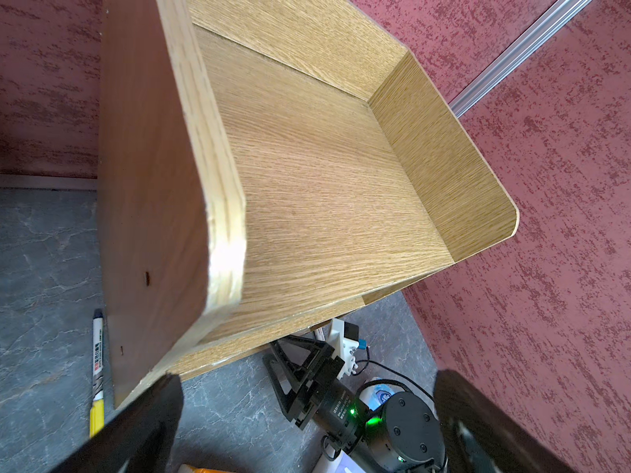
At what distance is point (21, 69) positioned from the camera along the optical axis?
0.944 ft

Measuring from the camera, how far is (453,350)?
0.76 metres

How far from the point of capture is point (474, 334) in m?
0.71

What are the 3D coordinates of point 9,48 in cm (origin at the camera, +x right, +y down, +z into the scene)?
(-32.1, -18.5, 26.8)

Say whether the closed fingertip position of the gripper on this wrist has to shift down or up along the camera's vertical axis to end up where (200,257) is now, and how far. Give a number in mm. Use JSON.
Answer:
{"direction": "up", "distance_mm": 45}

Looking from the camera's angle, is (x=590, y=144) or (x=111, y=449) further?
(x=590, y=144)

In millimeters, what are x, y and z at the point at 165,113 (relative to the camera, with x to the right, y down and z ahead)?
(-50, -38, 86)

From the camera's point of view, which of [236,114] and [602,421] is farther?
[602,421]

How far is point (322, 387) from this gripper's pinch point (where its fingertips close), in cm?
27.1

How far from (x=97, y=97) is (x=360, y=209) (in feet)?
1.24

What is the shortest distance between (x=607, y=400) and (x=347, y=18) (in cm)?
79.8

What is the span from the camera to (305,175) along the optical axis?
225 mm

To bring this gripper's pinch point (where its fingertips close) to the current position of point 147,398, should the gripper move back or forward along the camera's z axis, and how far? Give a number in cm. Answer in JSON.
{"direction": "back", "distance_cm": 1.8}

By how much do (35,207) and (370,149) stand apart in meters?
0.47

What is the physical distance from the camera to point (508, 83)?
2.059ft

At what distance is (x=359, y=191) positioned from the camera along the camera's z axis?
26.5 centimetres

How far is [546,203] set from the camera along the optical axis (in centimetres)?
59.2

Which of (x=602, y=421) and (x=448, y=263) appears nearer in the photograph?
(x=448, y=263)

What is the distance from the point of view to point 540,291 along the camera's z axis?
2.000 ft

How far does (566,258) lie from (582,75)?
1.134ft

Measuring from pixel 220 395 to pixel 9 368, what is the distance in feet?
0.79

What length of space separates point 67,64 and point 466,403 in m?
0.46

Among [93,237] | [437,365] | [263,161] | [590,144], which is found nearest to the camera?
[263,161]

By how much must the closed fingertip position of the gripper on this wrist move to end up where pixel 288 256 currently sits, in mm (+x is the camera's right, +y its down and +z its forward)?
(-15, -38, 78)

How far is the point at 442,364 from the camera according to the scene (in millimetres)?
780

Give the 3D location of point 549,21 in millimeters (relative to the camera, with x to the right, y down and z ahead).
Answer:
(474, -409, 548)

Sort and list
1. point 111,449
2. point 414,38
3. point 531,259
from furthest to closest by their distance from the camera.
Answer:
point 531,259, point 414,38, point 111,449
